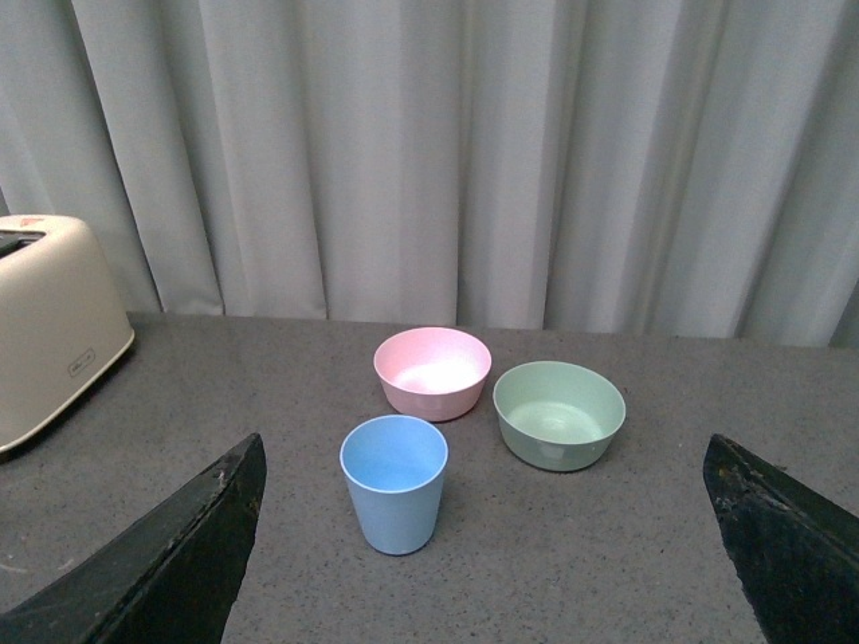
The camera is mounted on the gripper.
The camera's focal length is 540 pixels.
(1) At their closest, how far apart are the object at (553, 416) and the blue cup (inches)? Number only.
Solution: 3.3
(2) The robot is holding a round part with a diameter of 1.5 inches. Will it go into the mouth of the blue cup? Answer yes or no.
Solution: Yes.
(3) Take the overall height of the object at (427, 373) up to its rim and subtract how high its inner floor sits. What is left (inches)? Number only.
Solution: 1.7
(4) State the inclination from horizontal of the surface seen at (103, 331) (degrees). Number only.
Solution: 89
